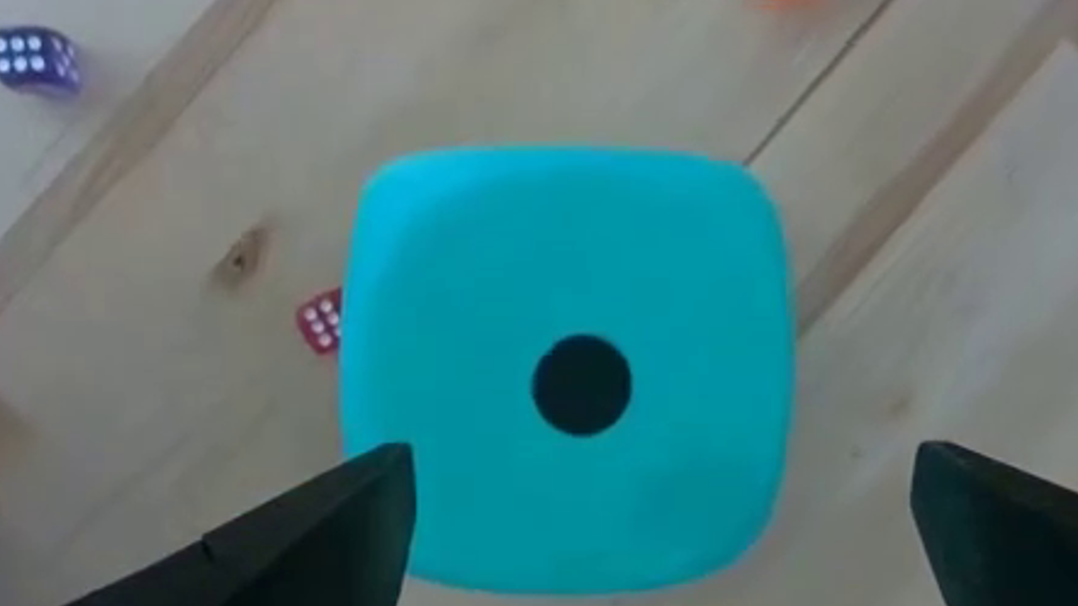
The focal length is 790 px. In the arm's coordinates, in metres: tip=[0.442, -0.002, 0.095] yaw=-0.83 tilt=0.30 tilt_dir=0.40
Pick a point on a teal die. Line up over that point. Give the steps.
Teal die: pixel (568, 288)
Going straight down, the gripper lands at: (641, 433)
Gap right in the picture ≈ -0.012 m
Gap up in the picture ≈ 0.025 m
Picture right, in the arm's axes = (cos(yaw), sin(yaw)) = (cos(-0.83), sin(-0.83)) = (0.675, -0.738)
Picture up, in the arm's axes = (-sin(yaw), cos(yaw)) = (0.738, 0.675)
Move = gap right × picture right + gap up × picture up = -0.012 × (0.675, -0.738) + 0.025 × (0.738, 0.675) = (0.010, 0.026) m
Goal = tip + move = (0.442, -0.002) + (0.010, 0.026) = (0.452, 0.024) m
Distance to move = √(0.010² + 0.026²) = 0.028 m
Lined up before the move (within 0.02 m)? 0.028 ≥ 0.02, so no
